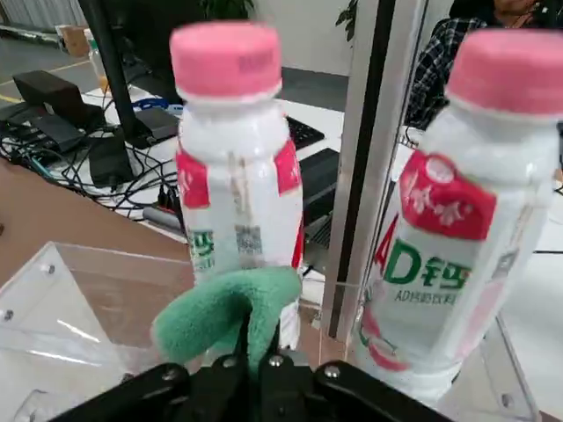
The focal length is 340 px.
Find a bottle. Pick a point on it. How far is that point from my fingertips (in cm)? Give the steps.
Where the fingertips would meet: pixel (264, 331), depth: about 15.6 cm
Bottle: pixel (239, 176), depth: about 13.1 cm
Ahead = object depth - fingertip depth = 13.1 - 15.6 = -2.5 cm
Right of the fingertips: about -0.8 cm
Down from the fingertips: about -6.9 cm
Distance = sqrt(ahead^2 + right^2 + down^2) = sqrt((-2.5)^2 + (-0.8)^2 + (-6.9)^2) = 7.4 cm
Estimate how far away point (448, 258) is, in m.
0.135
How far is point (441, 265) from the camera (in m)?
0.139
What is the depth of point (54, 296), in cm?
27.9
